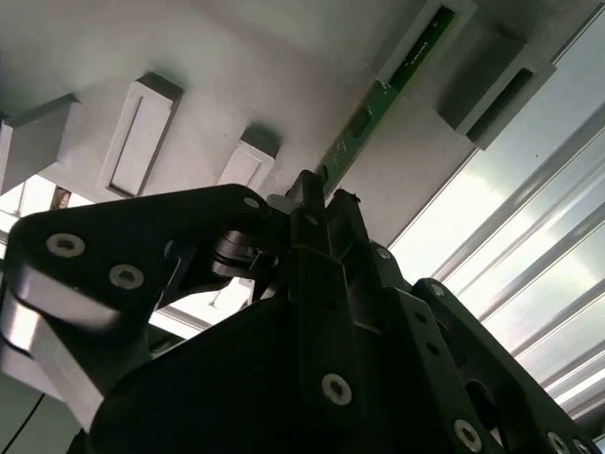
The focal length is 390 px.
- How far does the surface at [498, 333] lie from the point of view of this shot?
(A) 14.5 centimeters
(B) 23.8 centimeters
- (B) 23.8 centimeters
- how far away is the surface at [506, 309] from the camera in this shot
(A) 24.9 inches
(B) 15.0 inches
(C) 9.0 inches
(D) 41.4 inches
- (C) 9.0 inches
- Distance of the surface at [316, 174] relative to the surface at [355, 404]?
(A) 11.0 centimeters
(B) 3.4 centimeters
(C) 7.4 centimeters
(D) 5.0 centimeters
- (A) 11.0 centimeters
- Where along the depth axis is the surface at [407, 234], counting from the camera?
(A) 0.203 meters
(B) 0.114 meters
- (A) 0.203 meters
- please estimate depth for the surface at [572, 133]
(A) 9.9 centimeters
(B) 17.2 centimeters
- (B) 17.2 centimeters
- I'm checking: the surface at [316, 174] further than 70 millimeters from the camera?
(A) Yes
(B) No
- (A) Yes
